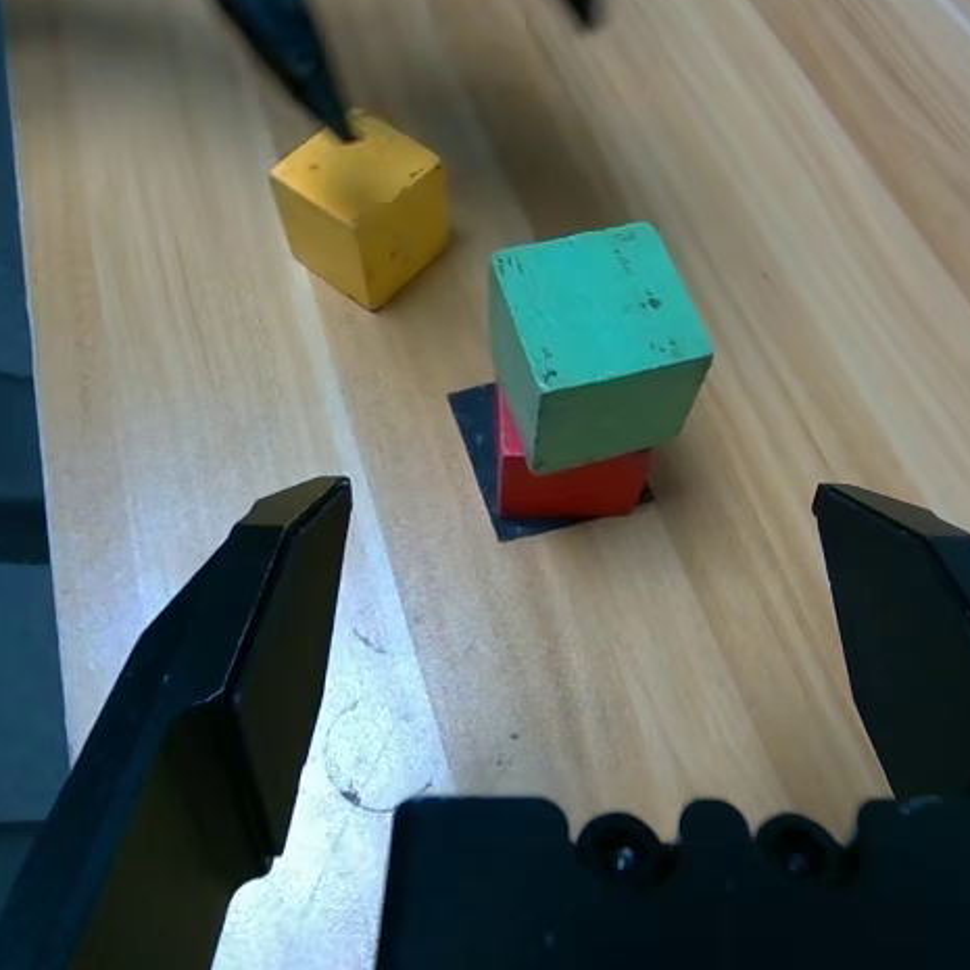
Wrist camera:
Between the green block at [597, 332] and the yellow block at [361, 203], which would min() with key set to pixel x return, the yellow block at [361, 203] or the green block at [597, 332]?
The yellow block.
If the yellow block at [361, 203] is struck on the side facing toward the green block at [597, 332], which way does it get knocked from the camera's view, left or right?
Left.
